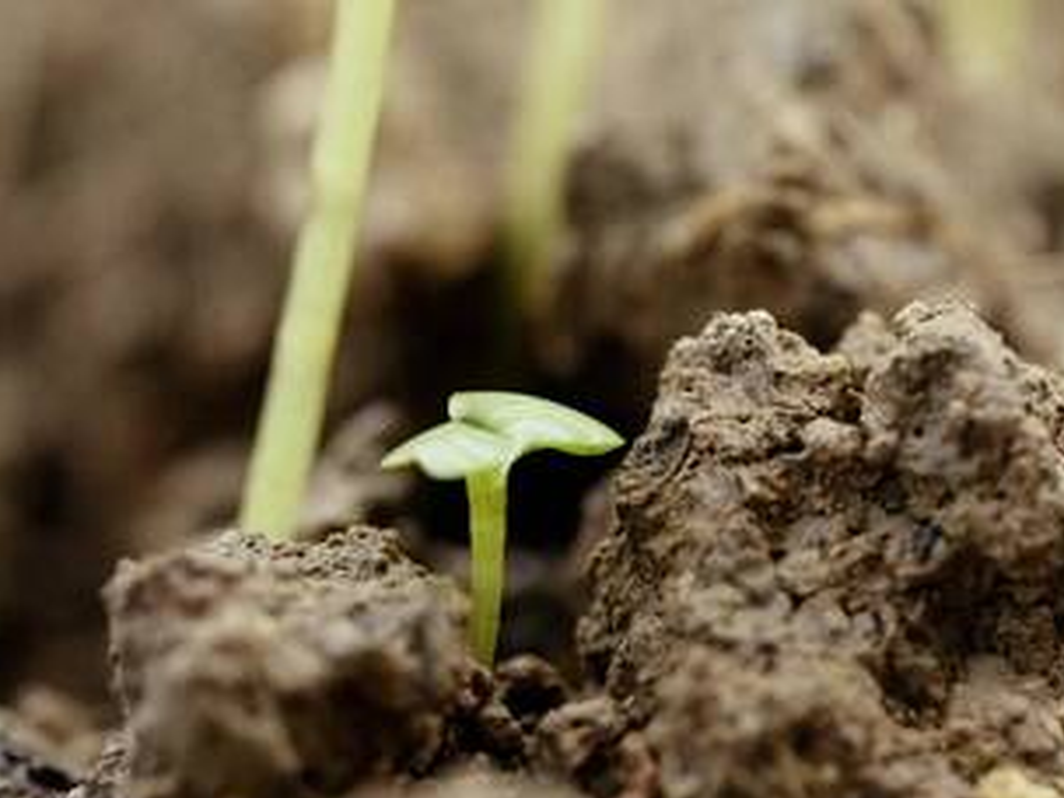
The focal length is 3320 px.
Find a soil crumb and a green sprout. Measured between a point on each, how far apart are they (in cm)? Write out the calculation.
Soil crumb: pixel (897, 621), depth ≈ 18.6 cm
Green sprout: pixel (484, 477), depth ≈ 19.3 cm
Difference across the image ≈ 2.4 cm
Depth difference = 19.3 - 18.6 = 0.7 cm
Straight-line distance = √(difference across the image² + depth difference²) = √(2.4² + 0.7²) = 2.5 cm
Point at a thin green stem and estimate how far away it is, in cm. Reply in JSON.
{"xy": [488, 561], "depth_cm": 19.6}
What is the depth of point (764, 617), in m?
0.184
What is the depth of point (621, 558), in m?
0.197
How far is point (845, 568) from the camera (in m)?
0.187
